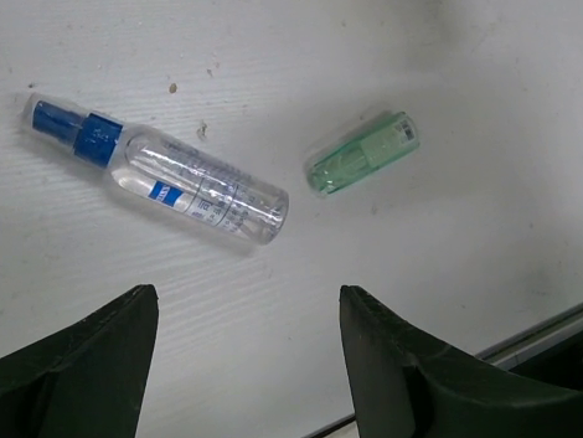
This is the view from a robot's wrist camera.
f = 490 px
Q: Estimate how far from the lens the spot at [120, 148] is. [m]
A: 0.221 metres.
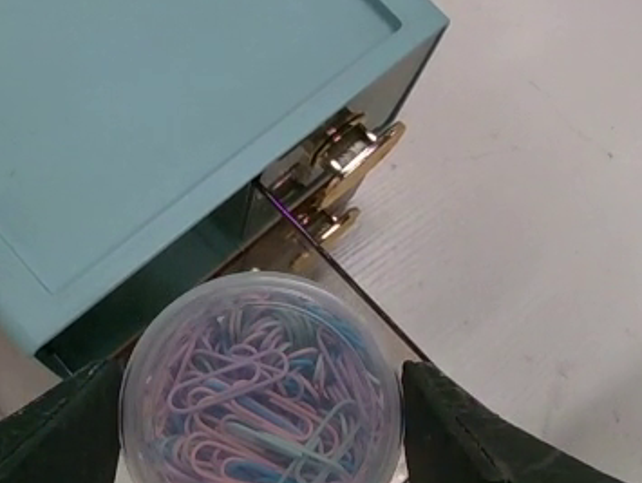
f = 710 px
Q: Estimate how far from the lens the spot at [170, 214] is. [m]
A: 0.194 metres.
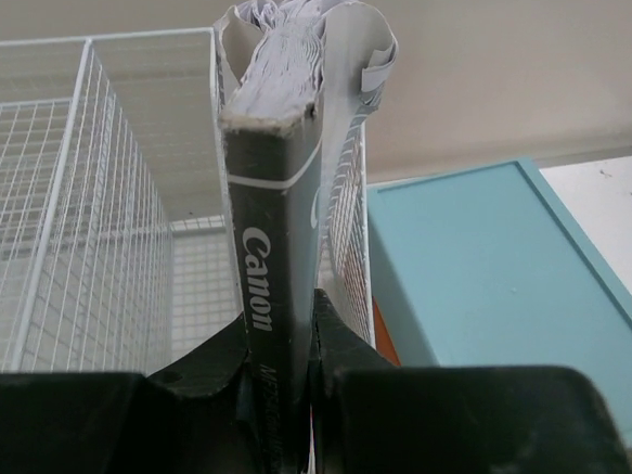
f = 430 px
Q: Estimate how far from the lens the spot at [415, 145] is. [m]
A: 0.536 metres.
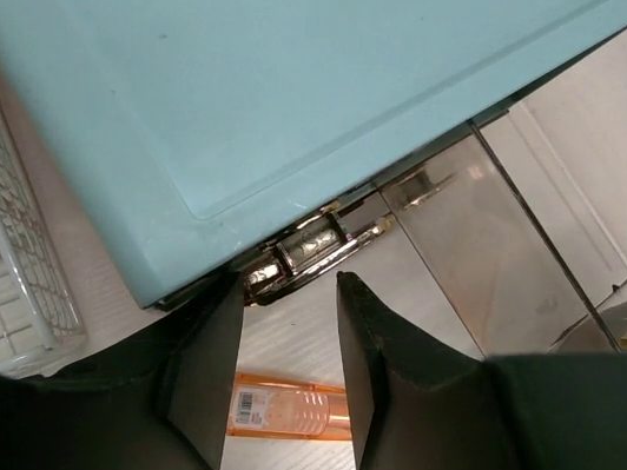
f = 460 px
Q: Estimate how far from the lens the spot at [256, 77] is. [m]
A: 0.089 metres.
